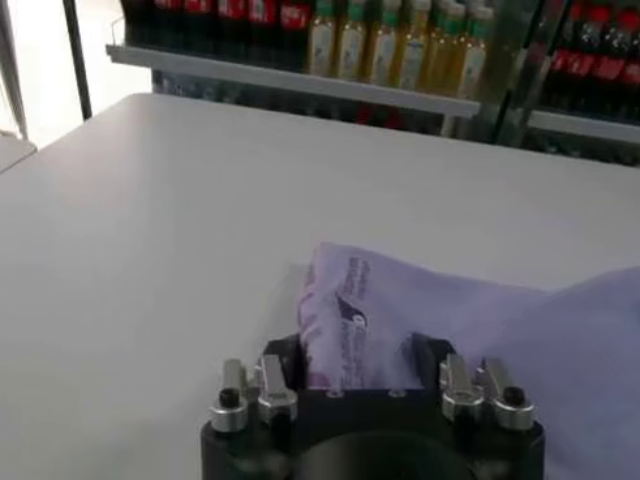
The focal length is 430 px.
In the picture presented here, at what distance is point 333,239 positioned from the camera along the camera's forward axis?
0.329m

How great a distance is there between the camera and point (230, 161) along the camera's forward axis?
0.415m

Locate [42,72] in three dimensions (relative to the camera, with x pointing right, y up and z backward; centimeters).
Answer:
(-107.0, 64.5, -168.3)

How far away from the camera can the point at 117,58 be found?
3.349ft

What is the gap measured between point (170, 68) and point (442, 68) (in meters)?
0.649

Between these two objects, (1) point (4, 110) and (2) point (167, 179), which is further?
(1) point (4, 110)

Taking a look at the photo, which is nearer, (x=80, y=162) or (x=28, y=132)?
(x=80, y=162)

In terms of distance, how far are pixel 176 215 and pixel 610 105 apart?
1.169m

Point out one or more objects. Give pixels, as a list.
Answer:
- shirt [593,352]

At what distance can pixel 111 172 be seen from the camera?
36.3 centimetres

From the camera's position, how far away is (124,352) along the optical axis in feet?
0.703

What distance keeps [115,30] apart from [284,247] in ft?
3.214

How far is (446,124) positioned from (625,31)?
0.464 meters

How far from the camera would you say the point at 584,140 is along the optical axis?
126.4 cm

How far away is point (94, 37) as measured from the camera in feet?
5.056

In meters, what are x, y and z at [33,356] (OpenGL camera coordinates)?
(-0.136, -0.055, -0.204)

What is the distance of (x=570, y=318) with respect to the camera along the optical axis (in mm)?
261

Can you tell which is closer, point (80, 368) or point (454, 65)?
point (80, 368)
